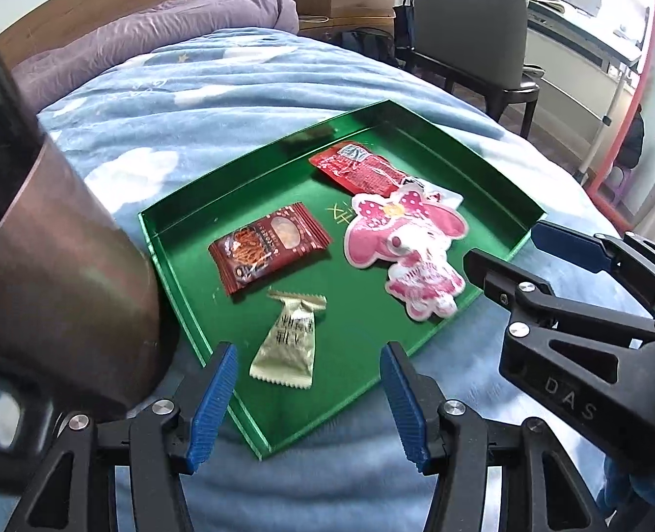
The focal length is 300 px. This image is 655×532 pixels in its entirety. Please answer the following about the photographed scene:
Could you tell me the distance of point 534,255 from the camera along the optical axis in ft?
0.76

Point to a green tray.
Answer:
(168, 274)

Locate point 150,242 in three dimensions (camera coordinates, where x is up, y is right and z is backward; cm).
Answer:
(1.9, -13.8, -20.7)

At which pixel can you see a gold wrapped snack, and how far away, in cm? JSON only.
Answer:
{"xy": [288, 342], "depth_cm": 18.2}

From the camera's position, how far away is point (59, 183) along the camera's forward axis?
0.10m

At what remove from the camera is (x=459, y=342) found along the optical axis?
0.629ft

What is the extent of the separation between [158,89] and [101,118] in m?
0.12

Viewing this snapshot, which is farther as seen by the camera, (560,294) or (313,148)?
(313,148)

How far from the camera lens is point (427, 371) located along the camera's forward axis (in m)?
0.18

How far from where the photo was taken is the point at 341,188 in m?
0.28

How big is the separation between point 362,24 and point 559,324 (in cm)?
181.5

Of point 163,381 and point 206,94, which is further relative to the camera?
point 206,94

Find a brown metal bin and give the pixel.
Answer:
(35,259)

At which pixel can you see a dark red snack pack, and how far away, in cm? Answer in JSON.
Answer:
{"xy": [268, 244], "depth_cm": 23.1}

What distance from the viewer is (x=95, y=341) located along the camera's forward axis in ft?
0.41

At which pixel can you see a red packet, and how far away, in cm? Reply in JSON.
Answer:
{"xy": [357, 168], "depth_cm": 27.8}

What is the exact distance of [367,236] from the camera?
23.2 cm

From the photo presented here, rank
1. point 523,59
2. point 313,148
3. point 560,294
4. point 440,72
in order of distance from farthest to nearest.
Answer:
1. point 440,72
2. point 523,59
3. point 313,148
4. point 560,294

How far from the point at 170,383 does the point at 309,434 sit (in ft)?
0.34

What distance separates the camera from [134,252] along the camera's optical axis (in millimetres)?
174

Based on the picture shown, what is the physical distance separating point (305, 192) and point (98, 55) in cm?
101.2

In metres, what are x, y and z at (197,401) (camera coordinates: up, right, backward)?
(-0.041, -0.038, -0.077)
